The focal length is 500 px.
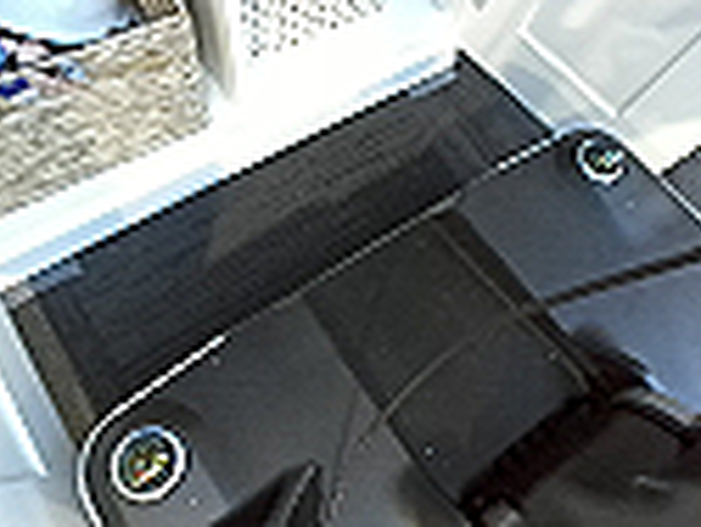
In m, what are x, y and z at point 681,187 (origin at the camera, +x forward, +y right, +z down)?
(0.910, 0.621, -0.142)

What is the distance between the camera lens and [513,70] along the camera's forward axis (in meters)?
0.81

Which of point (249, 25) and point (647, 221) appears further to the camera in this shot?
point (249, 25)

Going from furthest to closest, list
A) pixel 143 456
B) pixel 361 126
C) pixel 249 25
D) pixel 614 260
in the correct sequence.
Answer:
pixel 361 126 > pixel 249 25 > pixel 614 260 > pixel 143 456

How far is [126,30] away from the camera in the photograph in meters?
0.68

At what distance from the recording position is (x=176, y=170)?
0.69 meters

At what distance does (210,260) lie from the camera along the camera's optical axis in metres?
0.73

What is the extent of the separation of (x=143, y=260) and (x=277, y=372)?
366mm

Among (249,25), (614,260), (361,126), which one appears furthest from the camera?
(361,126)

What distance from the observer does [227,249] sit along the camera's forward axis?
29.04 inches

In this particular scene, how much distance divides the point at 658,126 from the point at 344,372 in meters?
0.57

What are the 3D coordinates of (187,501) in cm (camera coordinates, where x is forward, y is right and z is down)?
(39.1, -12.5, 18.4)

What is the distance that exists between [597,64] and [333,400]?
59.6 cm

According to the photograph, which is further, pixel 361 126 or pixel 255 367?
pixel 361 126

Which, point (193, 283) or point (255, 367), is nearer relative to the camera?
point (255, 367)

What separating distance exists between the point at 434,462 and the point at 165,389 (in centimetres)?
23.9

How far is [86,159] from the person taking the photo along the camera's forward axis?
0.62 metres

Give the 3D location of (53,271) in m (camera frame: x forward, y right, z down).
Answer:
(0.689, -0.393, 0.012)

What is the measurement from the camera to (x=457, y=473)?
0.43 metres

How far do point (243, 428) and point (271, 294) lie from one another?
0.32 m

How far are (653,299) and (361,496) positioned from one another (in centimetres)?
34.6

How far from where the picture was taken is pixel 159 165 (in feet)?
2.24

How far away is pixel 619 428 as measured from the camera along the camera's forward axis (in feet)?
1.20
